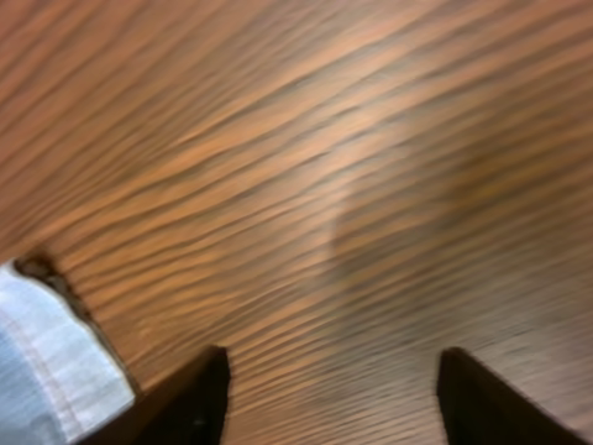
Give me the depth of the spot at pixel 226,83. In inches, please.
6.1
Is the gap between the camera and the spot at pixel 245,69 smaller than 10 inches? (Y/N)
Y
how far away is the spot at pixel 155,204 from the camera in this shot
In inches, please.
6.9
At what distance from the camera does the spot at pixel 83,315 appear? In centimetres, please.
20.1
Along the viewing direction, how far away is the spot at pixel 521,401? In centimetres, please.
6.3
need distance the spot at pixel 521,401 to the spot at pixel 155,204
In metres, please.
0.153
